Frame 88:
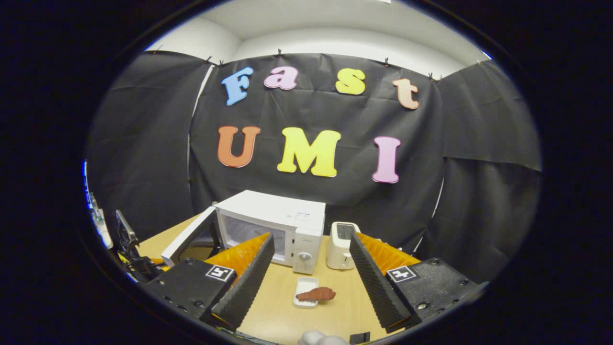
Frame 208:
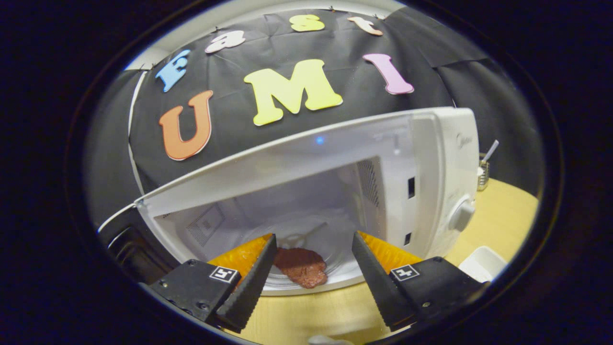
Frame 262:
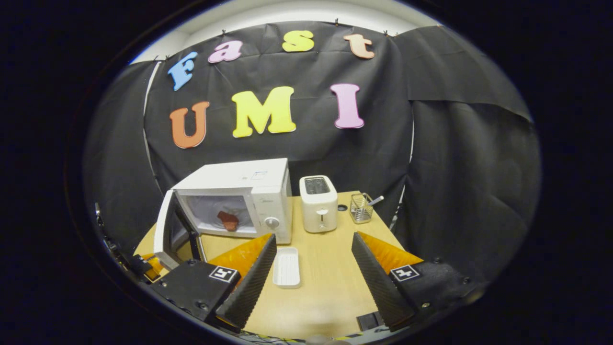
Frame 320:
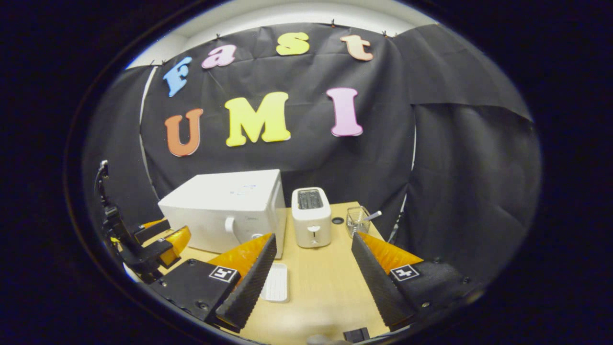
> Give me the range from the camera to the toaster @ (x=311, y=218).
44.7 centimeters
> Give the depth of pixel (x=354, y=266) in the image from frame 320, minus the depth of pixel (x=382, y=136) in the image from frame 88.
-43.3 centimeters
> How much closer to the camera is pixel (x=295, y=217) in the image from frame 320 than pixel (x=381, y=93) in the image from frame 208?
7.1 centimeters
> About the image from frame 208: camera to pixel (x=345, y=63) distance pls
50.5 centimeters
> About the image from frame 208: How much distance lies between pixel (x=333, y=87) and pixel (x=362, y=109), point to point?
16.1 centimeters
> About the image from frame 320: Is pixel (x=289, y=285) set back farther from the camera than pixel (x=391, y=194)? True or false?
False
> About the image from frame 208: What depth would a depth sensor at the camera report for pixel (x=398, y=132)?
10.5 centimeters
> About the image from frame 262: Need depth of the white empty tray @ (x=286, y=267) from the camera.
37.2 centimeters
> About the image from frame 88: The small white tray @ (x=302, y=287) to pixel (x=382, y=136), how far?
95.7 centimeters
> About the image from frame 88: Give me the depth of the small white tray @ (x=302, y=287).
39.8 centimeters
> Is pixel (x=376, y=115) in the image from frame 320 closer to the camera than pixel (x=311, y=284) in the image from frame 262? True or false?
False
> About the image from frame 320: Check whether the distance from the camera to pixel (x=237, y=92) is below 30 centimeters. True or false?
False
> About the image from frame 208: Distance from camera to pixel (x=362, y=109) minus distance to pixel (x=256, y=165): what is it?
44.2 centimeters
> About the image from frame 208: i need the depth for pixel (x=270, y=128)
53.9 centimeters
